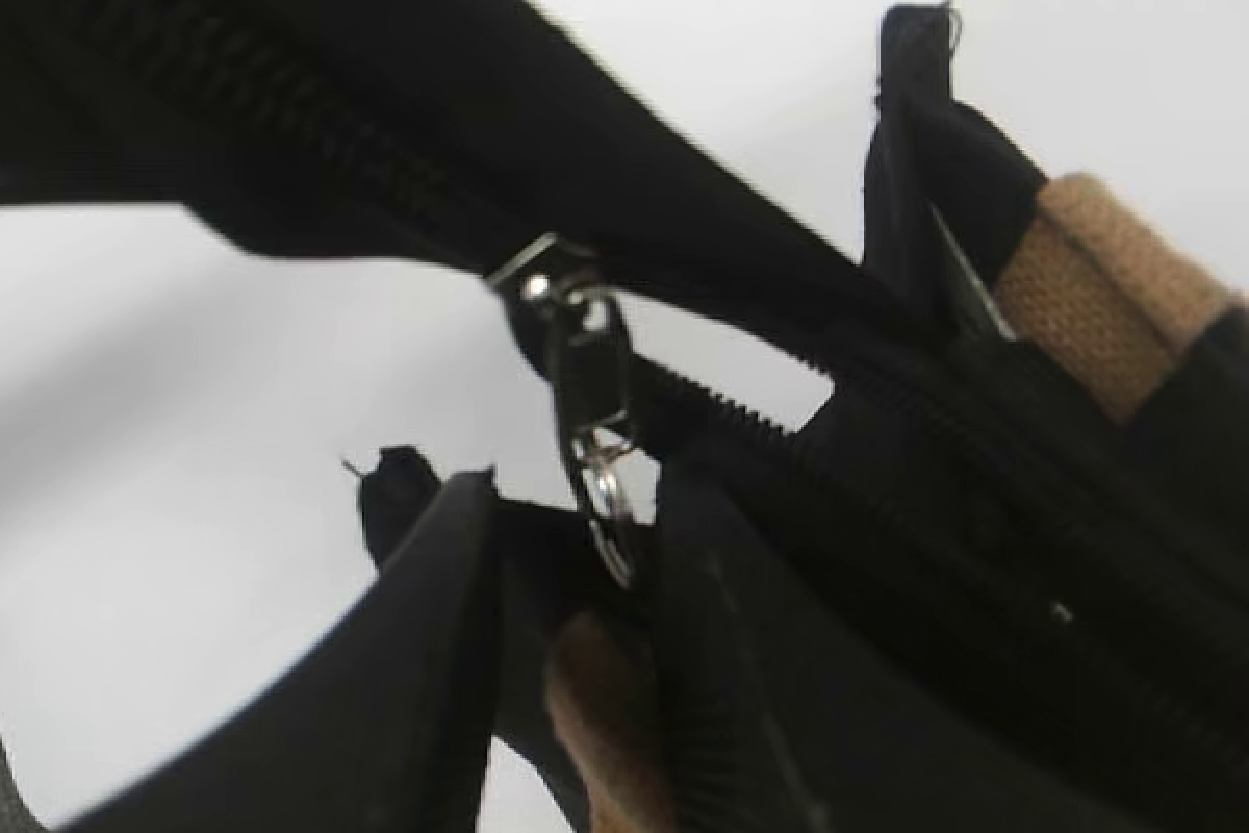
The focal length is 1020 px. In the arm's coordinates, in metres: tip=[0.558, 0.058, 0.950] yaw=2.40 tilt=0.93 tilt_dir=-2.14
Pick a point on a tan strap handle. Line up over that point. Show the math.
Tan strap handle: pixel (1104, 286)
Going straight down, the gripper lands at: (721, 733)
Gap right in the image ~ 0.069 m
Gap up in the image ~ 0.035 m
Image right, in the arm's axes = (cos(yaw), sin(yaw)) = (cos(2.40), sin(2.40)) = (-0.737, 0.675)
Image up, in the arm's axes = (-sin(yaw), cos(yaw)) = (-0.675, -0.737)
Move = gap right * image right + gap up * image up = 0.069 * (-0.737, 0.675) + 0.035 * (-0.675, -0.737) = (-0.074, 0.021) m
Target = tip + move = (0.558, 0.058) + (-0.074, 0.021) = (0.484, 0.079) m
Distance to move = sqrt((-0.074)**2 + 0.021**2) = 0.077 m
Lined up already (within 0.02 m)? 0.077 >= 0.02, so no
